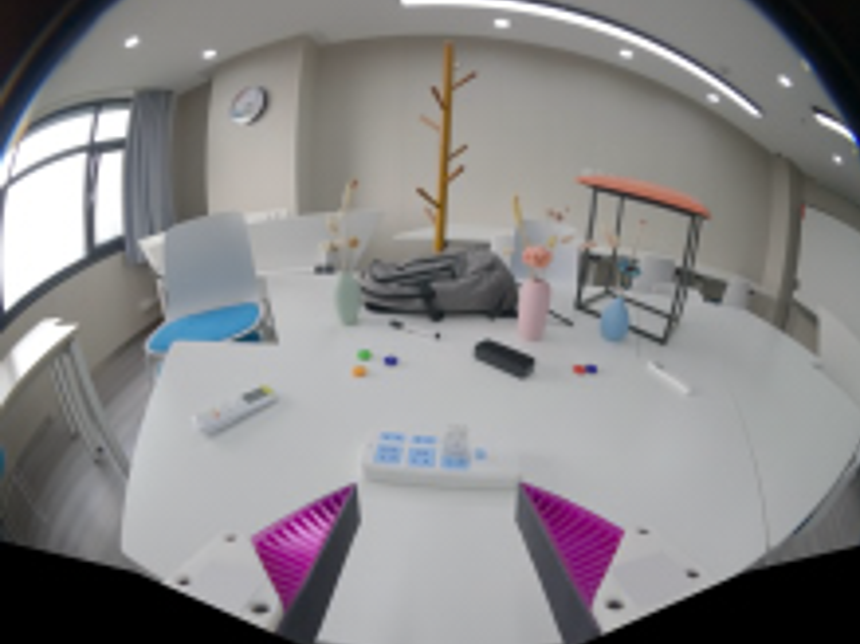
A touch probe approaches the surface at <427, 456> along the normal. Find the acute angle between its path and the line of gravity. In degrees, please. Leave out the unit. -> 1
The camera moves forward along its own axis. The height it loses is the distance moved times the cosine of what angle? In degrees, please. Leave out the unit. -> 68
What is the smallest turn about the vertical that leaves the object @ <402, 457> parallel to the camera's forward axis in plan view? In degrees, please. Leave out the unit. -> 86
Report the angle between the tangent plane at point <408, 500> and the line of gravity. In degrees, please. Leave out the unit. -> 90
